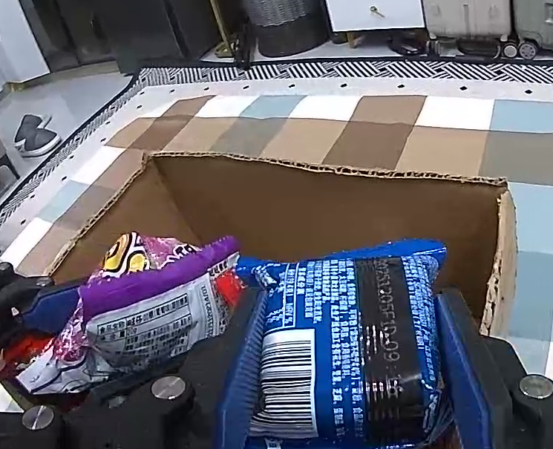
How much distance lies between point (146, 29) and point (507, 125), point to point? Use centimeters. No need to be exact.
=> About 201 cm.
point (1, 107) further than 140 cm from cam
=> Yep.
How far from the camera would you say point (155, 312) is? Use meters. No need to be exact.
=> About 0.15 m.
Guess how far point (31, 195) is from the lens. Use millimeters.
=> About 1603 mm.
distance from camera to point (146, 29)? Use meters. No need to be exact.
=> About 1.98 m.
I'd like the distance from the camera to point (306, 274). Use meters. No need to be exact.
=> About 0.12 m.
